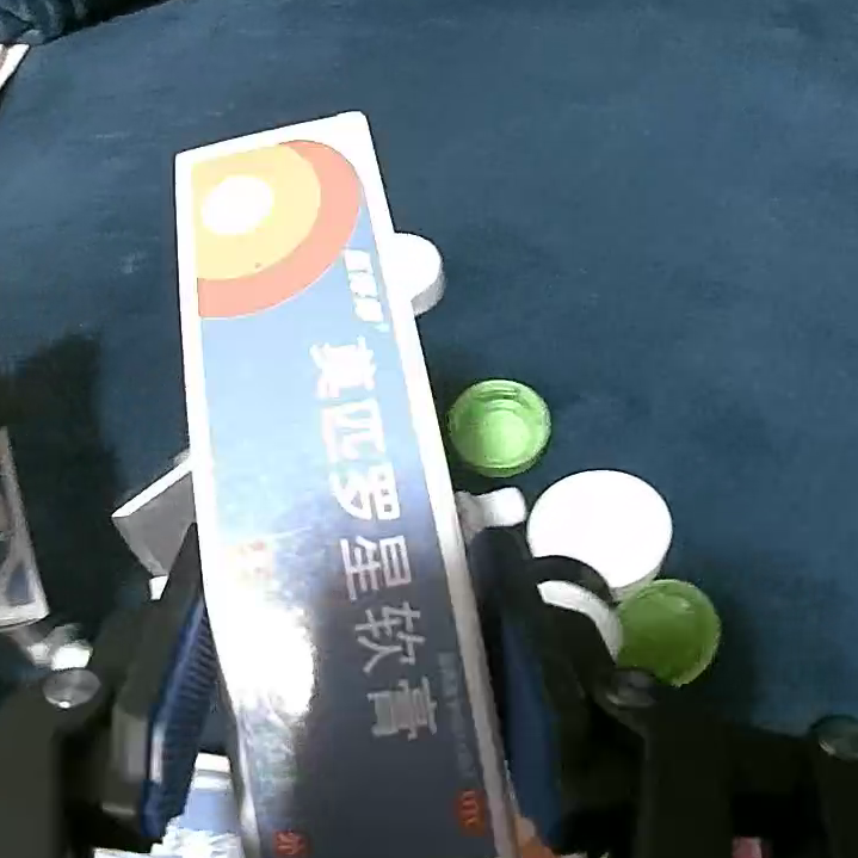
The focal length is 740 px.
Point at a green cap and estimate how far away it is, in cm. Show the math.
Position in the image: (501, 427)
Endpoints: (498, 380), (498, 479)
Size in pixels = 479 - 380 = 99 px
Physical size ~ 3.2 cm
Depth = focal length * physical size / size in pixels = 740 * 3.2 / 99 = 23.9 cm
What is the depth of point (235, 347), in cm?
11.6
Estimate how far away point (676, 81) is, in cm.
27.8
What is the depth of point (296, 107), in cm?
33.5
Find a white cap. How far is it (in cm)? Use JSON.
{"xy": [603, 529], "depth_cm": 19.4}
